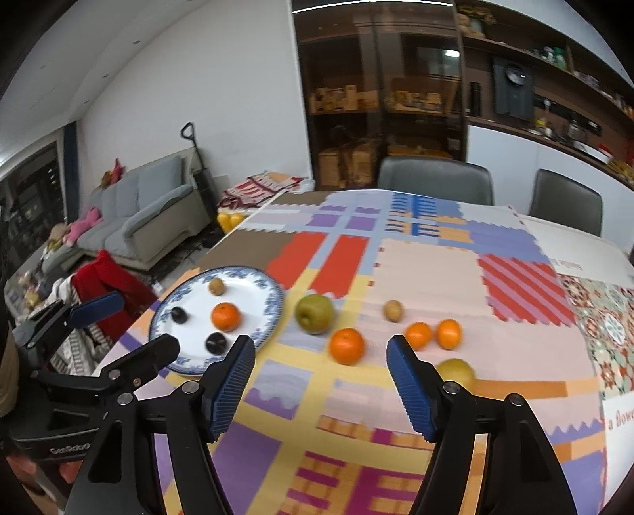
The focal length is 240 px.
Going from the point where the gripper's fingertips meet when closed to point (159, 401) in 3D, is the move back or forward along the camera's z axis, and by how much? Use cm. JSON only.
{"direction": "back", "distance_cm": 6.4}

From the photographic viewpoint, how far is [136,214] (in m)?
1.36

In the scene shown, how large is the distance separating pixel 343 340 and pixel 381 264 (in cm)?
19.2

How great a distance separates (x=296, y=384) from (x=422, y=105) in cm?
134.0

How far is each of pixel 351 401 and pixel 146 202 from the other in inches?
104.30

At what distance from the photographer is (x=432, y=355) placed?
0.25 metres

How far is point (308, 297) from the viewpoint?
28.9 cm

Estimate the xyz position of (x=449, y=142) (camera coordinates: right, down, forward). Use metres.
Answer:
(0.751, -0.767, 1.141)

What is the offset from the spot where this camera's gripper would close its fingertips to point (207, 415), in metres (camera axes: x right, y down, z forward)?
(-0.038, 0.010, -0.065)

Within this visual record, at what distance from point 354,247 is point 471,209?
38.0 centimetres

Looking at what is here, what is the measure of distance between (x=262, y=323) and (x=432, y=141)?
1.40 meters

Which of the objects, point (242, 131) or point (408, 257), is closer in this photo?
point (408, 257)

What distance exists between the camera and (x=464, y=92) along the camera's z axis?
0.77 m

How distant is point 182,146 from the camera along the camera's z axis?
1788 mm

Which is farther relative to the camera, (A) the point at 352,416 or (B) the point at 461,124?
(B) the point at 461,124

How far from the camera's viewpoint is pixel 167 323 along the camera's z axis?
32.0 cm

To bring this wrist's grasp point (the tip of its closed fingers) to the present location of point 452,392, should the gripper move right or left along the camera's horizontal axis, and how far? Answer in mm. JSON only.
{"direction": "right", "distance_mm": 45}

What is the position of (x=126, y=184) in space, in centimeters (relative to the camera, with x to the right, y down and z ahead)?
(-227.6, -104.8, 205.3)

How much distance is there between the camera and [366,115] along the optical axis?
1234 mm

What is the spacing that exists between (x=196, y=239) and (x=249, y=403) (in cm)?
234.2

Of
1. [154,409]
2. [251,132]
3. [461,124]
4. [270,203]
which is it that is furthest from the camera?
[251,132]

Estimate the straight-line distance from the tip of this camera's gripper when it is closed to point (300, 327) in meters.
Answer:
0.17

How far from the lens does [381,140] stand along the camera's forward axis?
3.582 feet

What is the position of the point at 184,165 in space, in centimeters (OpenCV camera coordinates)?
(-123.7, -97.5, 180.4)

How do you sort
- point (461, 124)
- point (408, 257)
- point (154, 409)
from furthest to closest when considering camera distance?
point (461, 124) > point (408, 257) > point (154, 409)

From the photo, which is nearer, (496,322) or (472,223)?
(496,322)

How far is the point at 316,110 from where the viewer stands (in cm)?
113.2
